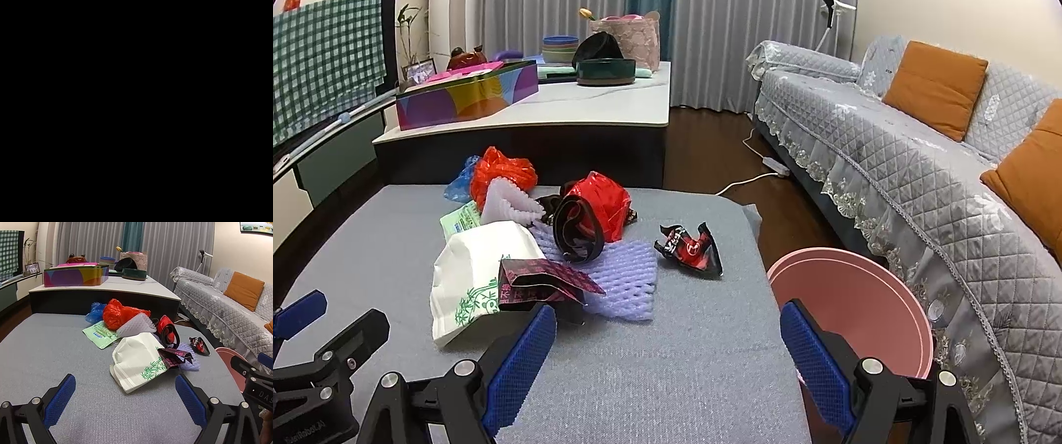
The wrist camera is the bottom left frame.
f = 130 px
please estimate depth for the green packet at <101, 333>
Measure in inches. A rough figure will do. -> 13 inches
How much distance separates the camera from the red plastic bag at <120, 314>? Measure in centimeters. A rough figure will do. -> 33 centimeters
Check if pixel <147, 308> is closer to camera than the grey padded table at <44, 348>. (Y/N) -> N
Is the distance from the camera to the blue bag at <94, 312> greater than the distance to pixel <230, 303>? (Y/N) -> N
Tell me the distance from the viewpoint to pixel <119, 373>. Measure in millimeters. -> 209 millimeters
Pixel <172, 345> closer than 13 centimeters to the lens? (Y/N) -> N
